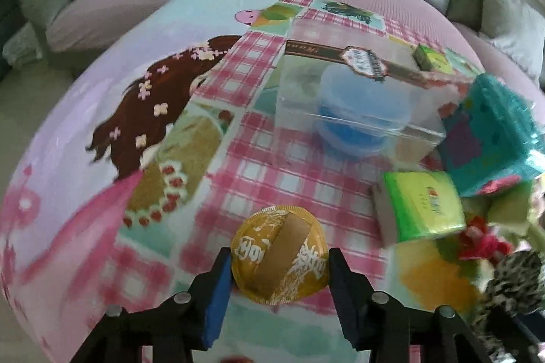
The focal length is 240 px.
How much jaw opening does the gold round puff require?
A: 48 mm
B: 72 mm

A

